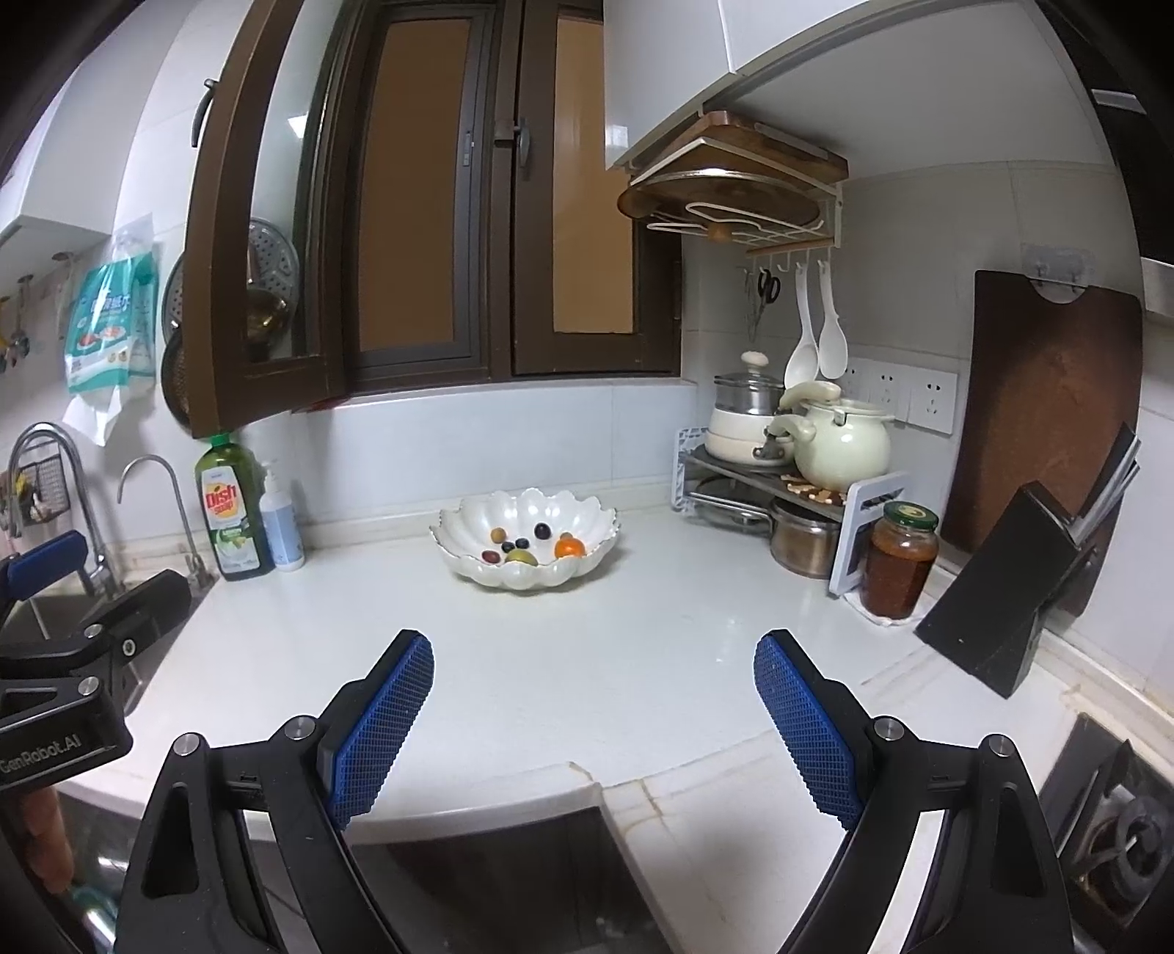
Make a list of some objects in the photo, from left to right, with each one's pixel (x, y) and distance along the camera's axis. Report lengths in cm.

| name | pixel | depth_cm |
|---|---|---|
| green dish soap bottle | [227, 475] | 53.8 |
| white scalloped bowl | [461, 534] | 71.1 |
| orange fruit | [566, 546] | 66.4 |
| brown cutting board | [725, 127] | 39.1 |
| white ladle | [803, 365] | 66.2 |
| stainless steel saucepan | [805, 542] | 62.1 |
| white ladle | [833, 351] | 60.0 |
| glass jar | [903, 549] | 47.6 |

